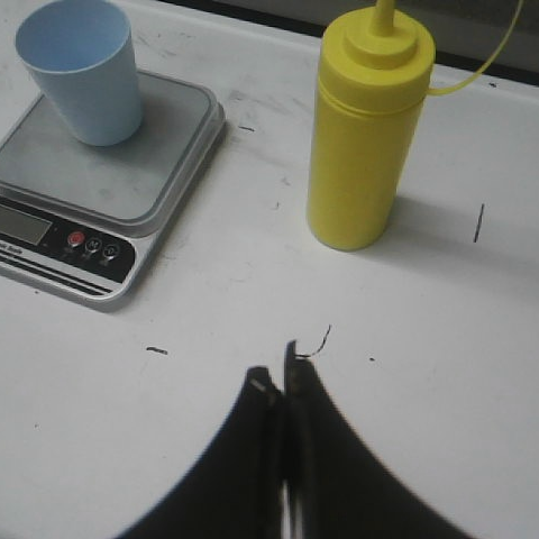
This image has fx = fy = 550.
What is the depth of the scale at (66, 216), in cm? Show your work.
Real span ≈ 14.9 cm
Edges: (10, 131), (172, 221)
Span in the image = √((172 - 10)² + (221 - 131)²) = 185 px
Depth = focal length · real span / span in the image = 550 · 14.9 / 185 = 44.3 cm
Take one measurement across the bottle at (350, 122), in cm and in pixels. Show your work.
Real span ≈ 5.8 cm
Edges: (314, 118), (413, 131)
Span in the image = √((413 - 314)² + (131 - 118)²) = 100 px
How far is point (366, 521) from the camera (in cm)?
6.2
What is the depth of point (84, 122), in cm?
39.3
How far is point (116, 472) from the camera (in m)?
0.34
